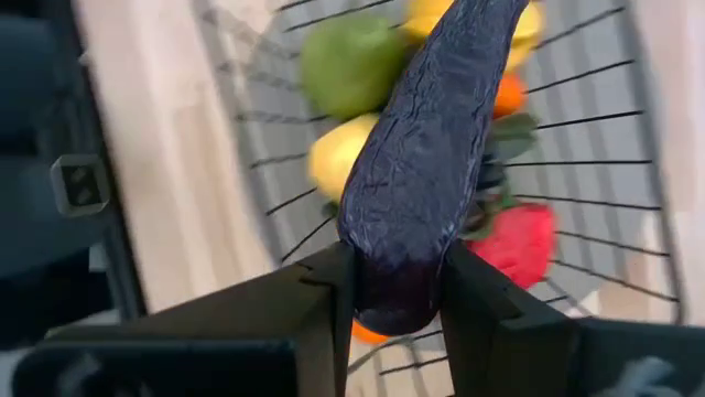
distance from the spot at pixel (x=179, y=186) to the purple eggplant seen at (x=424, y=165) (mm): 291
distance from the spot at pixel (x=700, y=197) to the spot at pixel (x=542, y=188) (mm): 144
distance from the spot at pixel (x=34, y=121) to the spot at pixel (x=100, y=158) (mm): 52
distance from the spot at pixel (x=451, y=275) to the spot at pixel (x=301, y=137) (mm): 255
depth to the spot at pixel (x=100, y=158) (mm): 319
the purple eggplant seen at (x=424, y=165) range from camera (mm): 99
